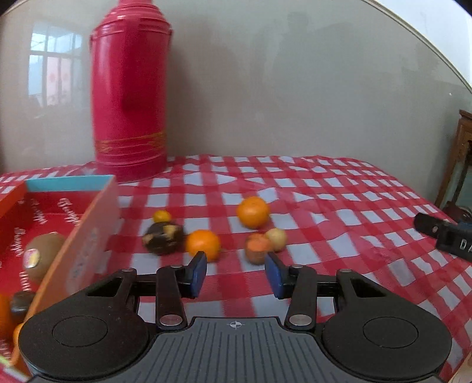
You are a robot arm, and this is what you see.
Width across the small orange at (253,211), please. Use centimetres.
3.7 cm
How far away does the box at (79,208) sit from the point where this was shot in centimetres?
About 24.8 cm from the camera.
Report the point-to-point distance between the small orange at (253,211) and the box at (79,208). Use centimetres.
I get 23.4 cm.
